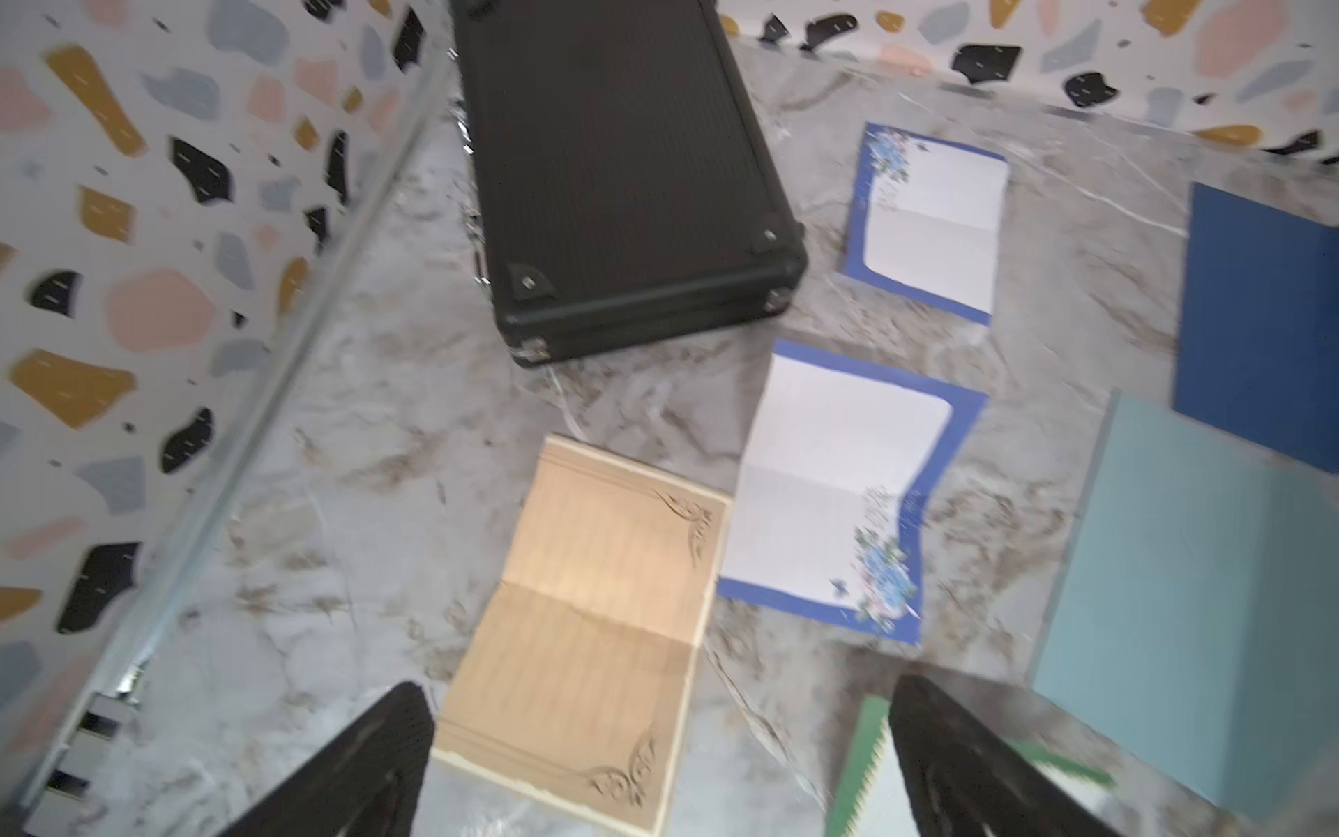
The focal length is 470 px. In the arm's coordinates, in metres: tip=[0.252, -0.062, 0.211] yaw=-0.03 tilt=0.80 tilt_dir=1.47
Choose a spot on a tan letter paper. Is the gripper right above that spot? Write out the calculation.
Tan letter paper: at (602, 632)
Spot straight below the gripper: (636, 639)
Offset right in the picture: about -0.021 m
Offset up in the picture: about 0.004 m
Picture right, in the arm's axes = (cos(yaw), sin(yaw)) = (cos(-0.03), sin(-0.03)) = (1.000, -0.030)
Picture up, in the arm's axes = (-sin(yaw), cos(yaw)) = (0.030, 1.000)
Move = offset right * picture right + offset up * picture up = -0.021 * (1.000, -0.030) + 0.004 * (0.030, 1.000) = (-0.021, 0.005) m
New position = tip + move = (0.252, -0.062) + (-0.021, 0.005) = (0.231, -0.057) m
Length of the move = sqrt((-0.021)^2 + 0.005^2) = 0.022 m
Lined up (within 0.02 m)? 0.022 >= 0.02, so no
